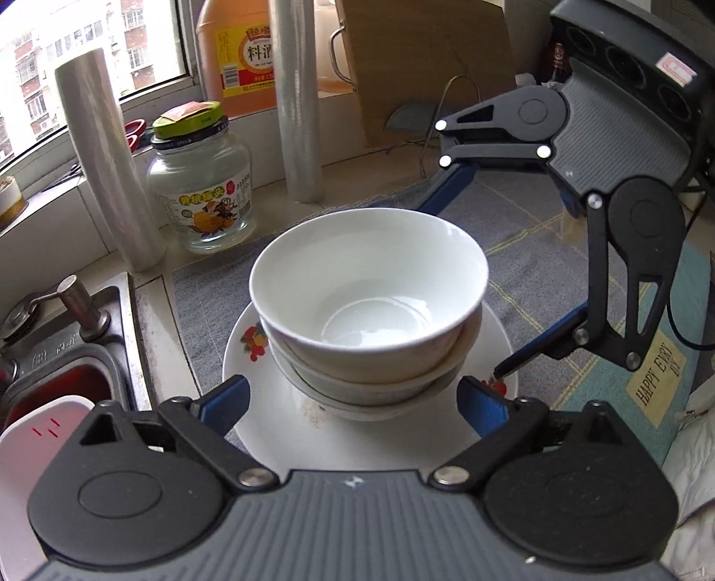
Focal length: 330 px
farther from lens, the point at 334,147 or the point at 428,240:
point at 334,147
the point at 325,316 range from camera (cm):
17.8
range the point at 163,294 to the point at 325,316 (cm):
21.1
